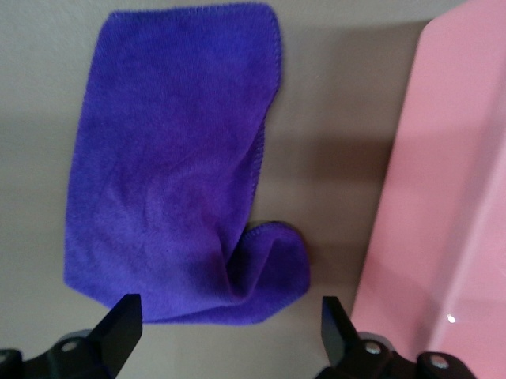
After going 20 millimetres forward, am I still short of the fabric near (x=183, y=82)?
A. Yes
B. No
A
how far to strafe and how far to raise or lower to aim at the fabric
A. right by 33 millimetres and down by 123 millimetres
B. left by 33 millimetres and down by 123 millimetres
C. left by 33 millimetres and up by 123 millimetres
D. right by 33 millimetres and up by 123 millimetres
C
